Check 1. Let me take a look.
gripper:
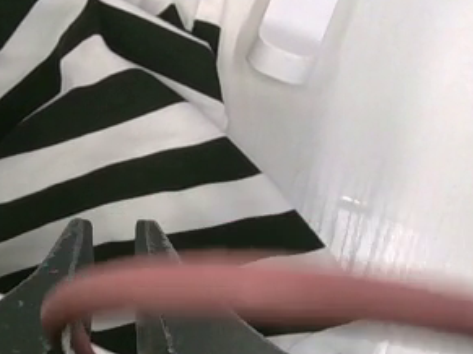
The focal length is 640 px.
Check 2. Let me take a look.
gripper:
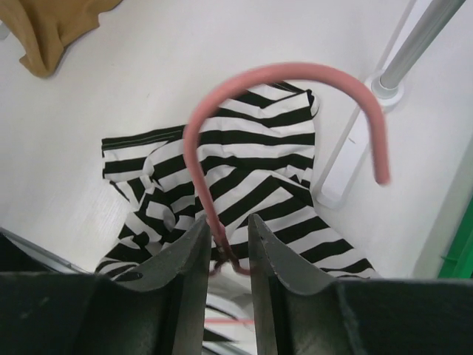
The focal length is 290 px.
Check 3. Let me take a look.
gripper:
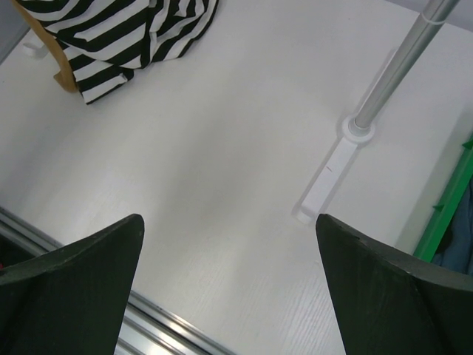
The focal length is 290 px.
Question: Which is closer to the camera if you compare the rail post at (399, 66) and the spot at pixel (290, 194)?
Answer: the rail post at (399, 66)

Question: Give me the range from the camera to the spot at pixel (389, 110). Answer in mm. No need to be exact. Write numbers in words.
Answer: five hundred sixteen millimetres

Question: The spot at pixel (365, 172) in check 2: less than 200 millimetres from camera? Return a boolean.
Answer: false

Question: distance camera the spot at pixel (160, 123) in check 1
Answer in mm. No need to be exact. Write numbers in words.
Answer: two hundred sixty millimetres

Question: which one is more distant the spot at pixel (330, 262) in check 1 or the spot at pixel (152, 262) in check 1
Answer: the spot at pixel (330, 262) in check 1

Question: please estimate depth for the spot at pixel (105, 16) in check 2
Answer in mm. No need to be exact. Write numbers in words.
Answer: four hundred eighty-eight millimetres

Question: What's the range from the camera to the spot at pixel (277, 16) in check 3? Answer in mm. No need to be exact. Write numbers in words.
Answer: five hundred eighty millimetres

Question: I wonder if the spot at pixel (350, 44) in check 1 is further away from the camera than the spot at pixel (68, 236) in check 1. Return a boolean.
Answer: true

